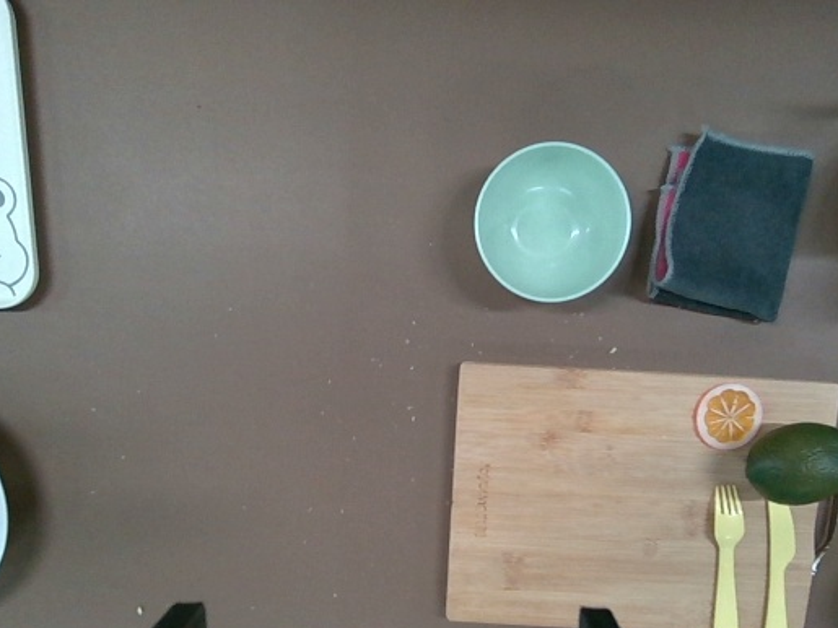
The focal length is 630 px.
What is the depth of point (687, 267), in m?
0.501
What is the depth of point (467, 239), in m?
0.534
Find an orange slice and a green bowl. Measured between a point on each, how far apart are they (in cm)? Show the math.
Orange slice: at (726, 415), depth ≈ 53.5 cm
Green bowl: at (554, 210), depth ≈ 51.2 cm
Difference across the image ≈ 22.6 cm
Depth difference = 53.5 − 51.2 = 2.3 cm
Straight-line distance = √(difference across the image² + depth difference²) = √(22.6² + 2.3²) = 22.7 cm
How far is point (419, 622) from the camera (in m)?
0.590
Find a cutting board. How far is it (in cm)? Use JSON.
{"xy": [586, 475], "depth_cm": 55.1}
